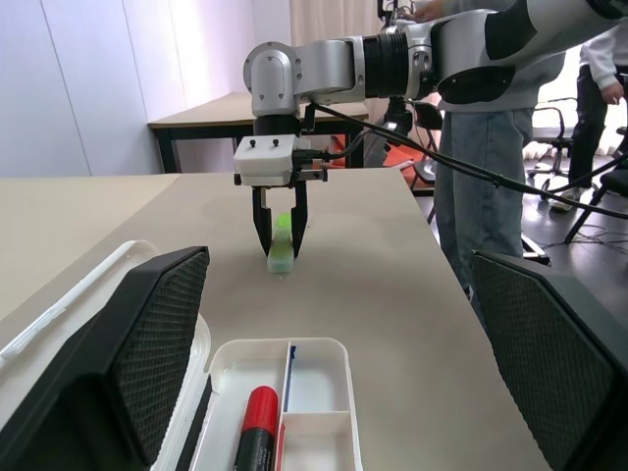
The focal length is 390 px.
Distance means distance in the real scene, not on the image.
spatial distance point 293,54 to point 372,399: 29 cm
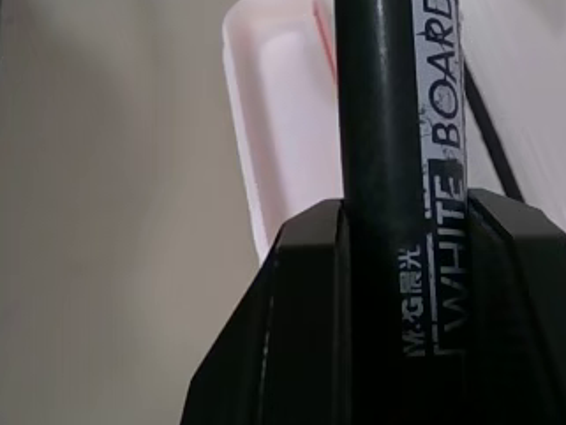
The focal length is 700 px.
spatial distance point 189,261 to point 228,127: 5 cm
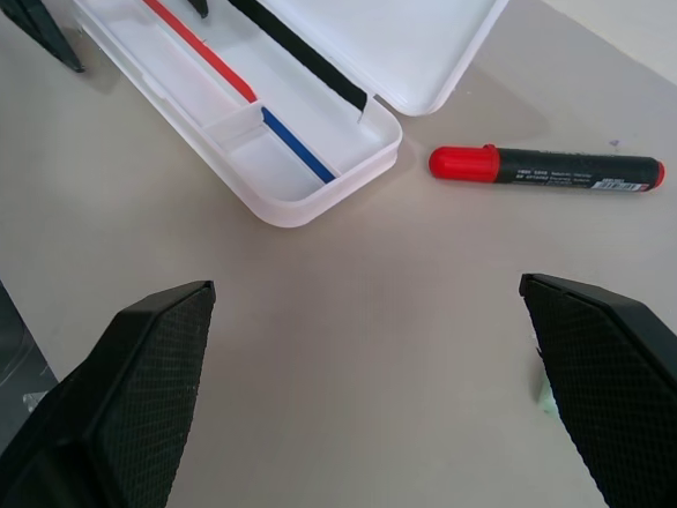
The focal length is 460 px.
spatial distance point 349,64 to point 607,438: 20 cm
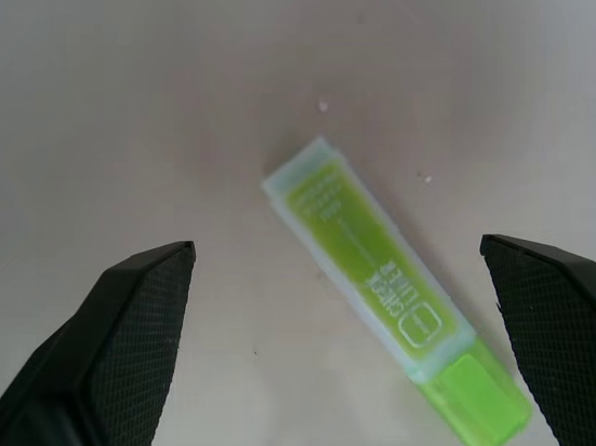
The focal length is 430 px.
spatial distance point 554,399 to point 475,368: 8 cm
